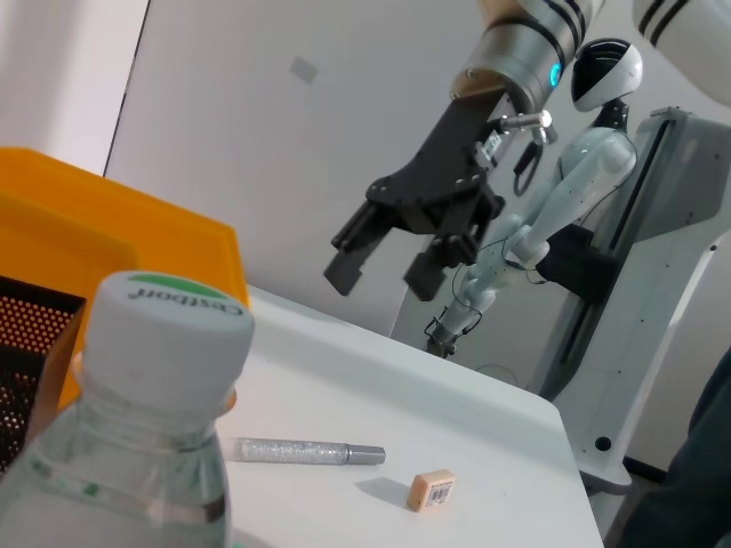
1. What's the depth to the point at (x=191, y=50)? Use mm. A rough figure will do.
around 827 millimeters
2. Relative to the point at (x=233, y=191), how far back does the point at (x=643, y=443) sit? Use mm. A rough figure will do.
around 1748 millimeters
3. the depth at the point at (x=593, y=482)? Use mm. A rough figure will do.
around 1932 millimeters
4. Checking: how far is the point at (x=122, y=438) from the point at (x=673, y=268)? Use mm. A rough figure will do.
around 1949 millimeters
